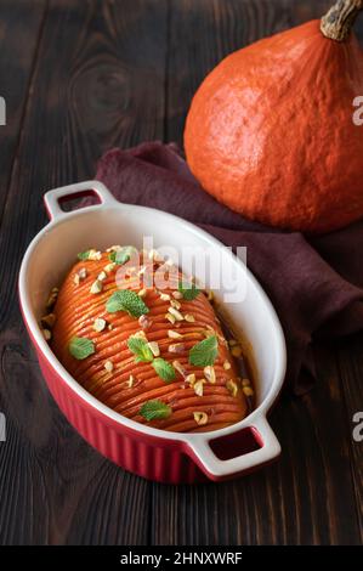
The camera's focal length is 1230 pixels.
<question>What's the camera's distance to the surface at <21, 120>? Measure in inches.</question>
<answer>about 49.5 inches</answer>
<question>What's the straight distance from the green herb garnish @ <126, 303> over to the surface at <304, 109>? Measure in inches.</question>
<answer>about 9.0 inches</answer>
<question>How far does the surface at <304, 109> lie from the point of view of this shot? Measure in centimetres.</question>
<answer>about 102.5 centimetres</answer>
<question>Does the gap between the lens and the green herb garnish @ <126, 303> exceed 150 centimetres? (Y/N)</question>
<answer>N</answer>
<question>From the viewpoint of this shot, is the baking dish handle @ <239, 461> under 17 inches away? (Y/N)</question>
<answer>N</answer>
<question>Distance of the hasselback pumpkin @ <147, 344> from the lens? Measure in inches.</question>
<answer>about 36.5 inches</answer>
